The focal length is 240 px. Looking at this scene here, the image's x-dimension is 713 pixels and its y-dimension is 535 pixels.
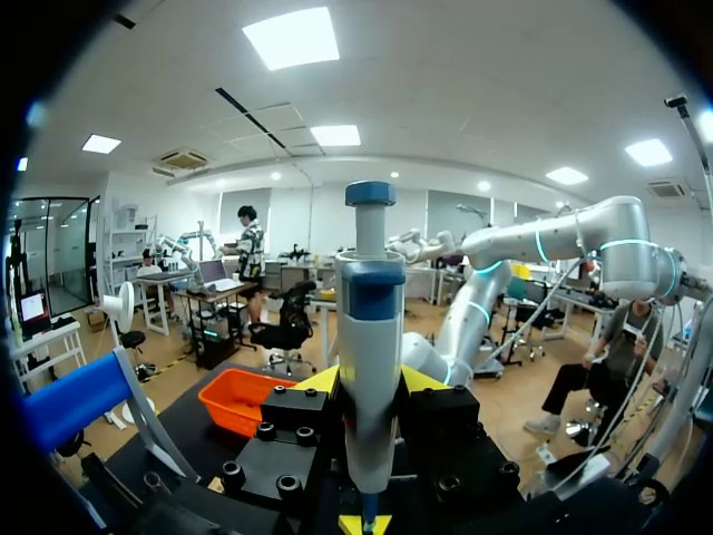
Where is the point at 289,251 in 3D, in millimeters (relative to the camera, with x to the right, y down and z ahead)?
(-1801, -629, 5175)

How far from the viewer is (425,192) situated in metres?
4.936

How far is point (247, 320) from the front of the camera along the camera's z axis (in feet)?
9.155

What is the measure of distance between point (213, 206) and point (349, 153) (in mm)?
4197

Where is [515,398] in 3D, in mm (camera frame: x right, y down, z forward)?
(1274, 1036, 1568)

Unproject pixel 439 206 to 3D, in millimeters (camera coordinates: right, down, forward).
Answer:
(1601, -1618, 4973)

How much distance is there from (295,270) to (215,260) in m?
1.943

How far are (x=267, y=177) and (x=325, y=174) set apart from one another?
3.986 ft

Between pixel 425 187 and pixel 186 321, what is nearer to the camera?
pixel 186 321

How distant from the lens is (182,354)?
1.857 metres

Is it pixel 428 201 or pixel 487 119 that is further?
pixel 428 201

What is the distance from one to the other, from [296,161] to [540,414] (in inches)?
178.47

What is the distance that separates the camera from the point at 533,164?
2.693 m

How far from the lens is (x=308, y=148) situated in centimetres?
316.8

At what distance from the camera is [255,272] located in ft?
7.973

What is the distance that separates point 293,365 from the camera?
215.4cm

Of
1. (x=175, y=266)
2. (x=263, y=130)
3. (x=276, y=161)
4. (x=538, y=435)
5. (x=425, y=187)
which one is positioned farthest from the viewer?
(x=425, y=187)

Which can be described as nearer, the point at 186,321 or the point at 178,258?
the point at 186,321

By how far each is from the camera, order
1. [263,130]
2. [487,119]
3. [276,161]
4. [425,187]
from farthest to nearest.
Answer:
[425,187] → [276,161] → [263,130] → [487,119]

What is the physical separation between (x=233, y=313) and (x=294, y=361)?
3.282 feet

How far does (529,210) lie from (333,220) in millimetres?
4975

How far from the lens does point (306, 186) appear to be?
196.29 inches

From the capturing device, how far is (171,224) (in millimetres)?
3747
